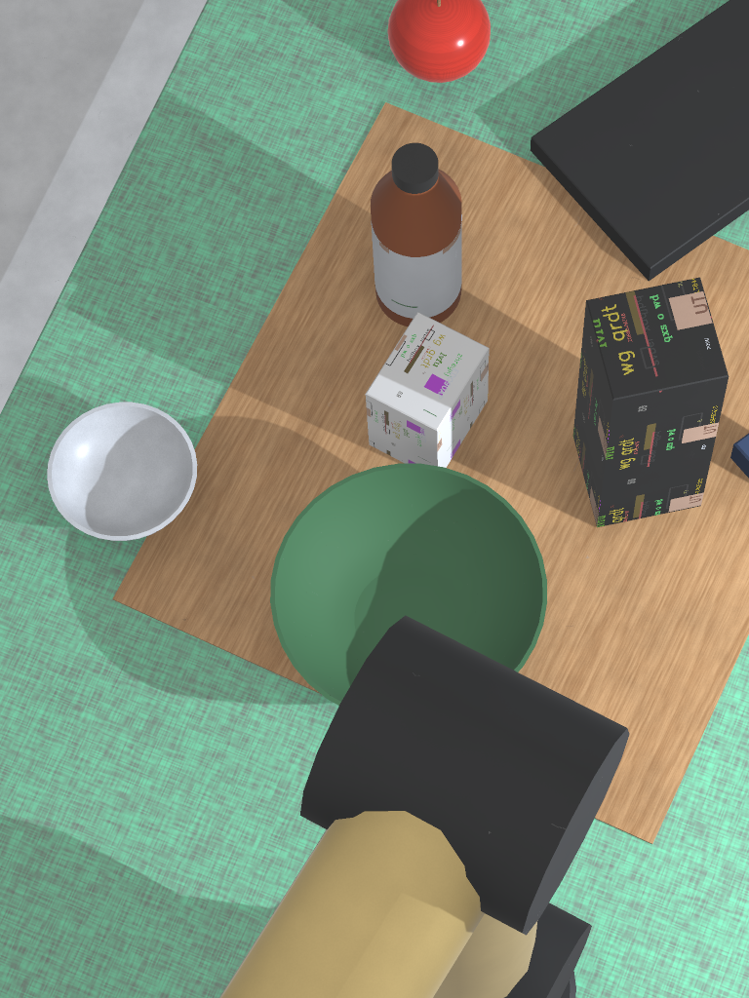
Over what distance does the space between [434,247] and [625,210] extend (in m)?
0.181

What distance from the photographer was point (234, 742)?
181.8cm

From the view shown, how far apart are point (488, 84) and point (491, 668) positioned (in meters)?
0.811

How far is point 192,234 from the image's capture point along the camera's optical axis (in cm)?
196.0

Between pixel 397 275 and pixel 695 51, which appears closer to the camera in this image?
pixel 397 275

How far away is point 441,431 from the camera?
5.955ft

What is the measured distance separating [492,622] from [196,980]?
30.3 centimetres

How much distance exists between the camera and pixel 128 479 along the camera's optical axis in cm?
188.4

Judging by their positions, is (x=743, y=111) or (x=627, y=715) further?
(x=743, y=111)

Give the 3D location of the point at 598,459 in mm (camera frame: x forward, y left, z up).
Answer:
(1791, -144, 25)

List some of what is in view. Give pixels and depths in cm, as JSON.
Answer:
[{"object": "box", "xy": [648, 401], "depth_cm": 168.6}]

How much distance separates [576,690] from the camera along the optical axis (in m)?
1.823

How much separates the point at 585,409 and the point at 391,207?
0.596 ft

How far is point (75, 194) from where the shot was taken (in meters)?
2.970

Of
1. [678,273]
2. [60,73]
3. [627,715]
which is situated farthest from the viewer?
[60,73]

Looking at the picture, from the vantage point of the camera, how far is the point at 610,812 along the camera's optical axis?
1.791 m

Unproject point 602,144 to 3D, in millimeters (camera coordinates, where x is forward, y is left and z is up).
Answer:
(1954, -160, 249)

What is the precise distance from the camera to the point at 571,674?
1.827 meters
